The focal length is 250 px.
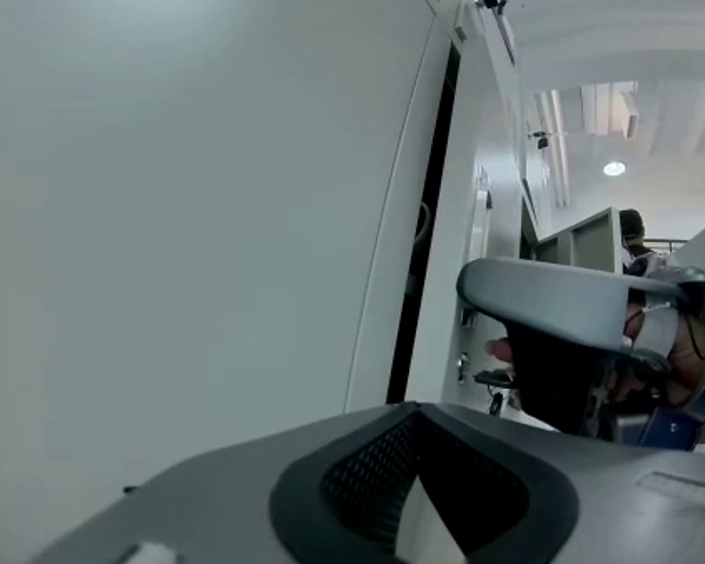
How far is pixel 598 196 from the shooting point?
3.82 m

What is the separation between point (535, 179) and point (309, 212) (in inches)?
23.37

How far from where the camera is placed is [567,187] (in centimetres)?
433.4

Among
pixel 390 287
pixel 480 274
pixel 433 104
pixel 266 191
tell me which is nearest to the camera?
pixel 266 191

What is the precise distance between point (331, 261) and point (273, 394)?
55 millimetres

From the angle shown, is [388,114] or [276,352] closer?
[276,352]

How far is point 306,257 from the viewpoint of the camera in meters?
0.10

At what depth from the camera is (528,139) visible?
1.301 ft

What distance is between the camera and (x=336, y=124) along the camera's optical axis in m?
0.10

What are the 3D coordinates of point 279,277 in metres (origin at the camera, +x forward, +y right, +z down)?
(0.089, -0.025, -0.001)

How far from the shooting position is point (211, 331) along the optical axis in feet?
0.24

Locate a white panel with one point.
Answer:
(169, 162)

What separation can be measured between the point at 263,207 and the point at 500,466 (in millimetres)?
111

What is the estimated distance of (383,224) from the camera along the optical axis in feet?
0.41

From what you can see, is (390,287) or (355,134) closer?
(355,134)

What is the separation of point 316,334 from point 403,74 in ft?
0.51

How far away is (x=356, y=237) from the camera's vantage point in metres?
0.11

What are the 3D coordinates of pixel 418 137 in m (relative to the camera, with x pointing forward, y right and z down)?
(0.140, 0.037, -0.090)
